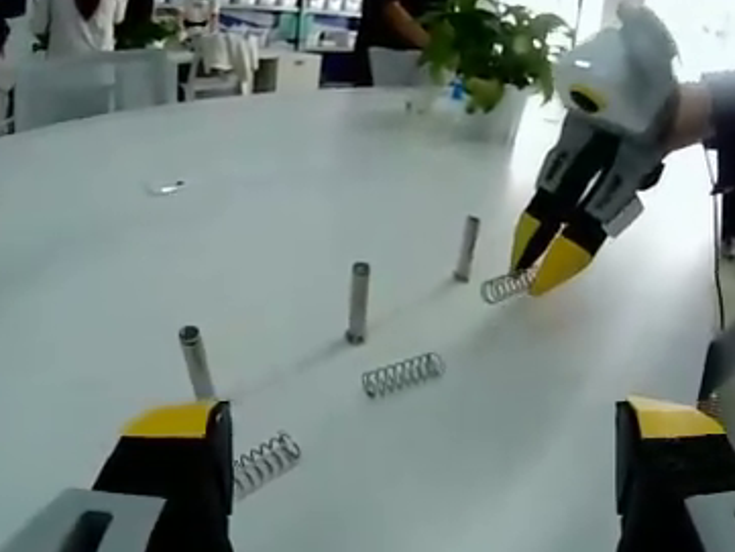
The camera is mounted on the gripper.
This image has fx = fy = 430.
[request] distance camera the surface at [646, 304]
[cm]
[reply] 35.6
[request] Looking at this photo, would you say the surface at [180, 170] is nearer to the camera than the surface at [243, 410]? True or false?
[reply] false
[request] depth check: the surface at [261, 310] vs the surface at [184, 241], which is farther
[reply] surface at [184, 241]
